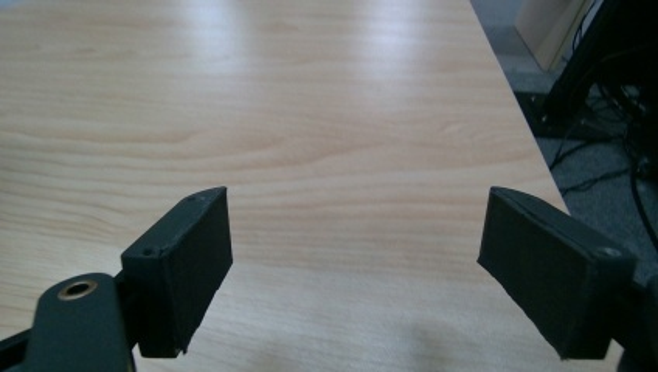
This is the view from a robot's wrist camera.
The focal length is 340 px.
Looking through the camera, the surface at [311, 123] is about 8.3 inches away.
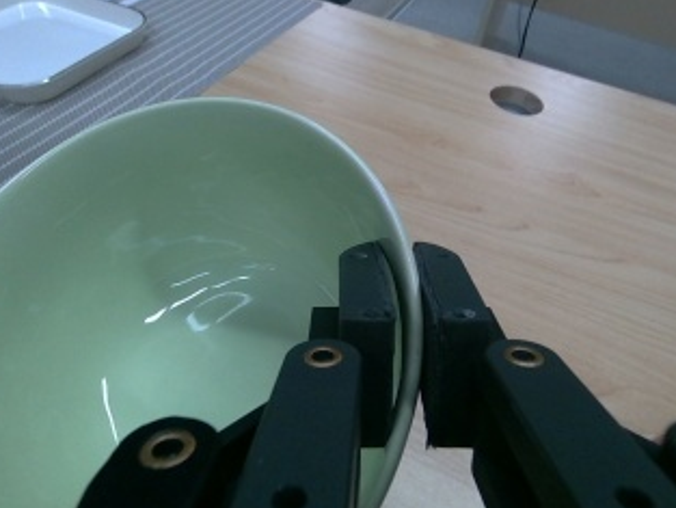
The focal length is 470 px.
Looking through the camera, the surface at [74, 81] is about 14.5 inches away.
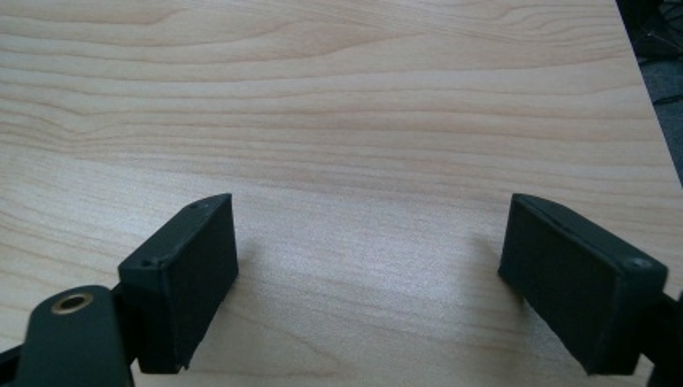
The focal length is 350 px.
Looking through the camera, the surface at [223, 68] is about 5.6 inches away.
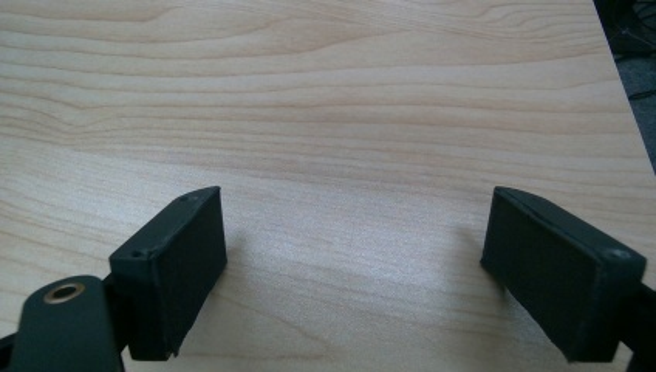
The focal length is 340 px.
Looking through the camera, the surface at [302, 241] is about 4.2 inches away.
